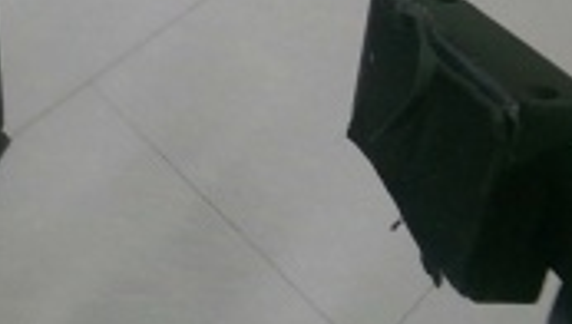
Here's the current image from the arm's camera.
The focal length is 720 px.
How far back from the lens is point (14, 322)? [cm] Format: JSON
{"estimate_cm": 15.1}
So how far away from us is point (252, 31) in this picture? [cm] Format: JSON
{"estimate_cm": 19.9}
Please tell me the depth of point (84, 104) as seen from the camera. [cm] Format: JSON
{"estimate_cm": 17.8}
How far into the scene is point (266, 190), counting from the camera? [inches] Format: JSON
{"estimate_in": 7.0}
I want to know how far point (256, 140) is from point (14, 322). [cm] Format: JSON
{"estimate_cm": 7.3}
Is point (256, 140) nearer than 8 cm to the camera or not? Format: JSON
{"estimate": false}
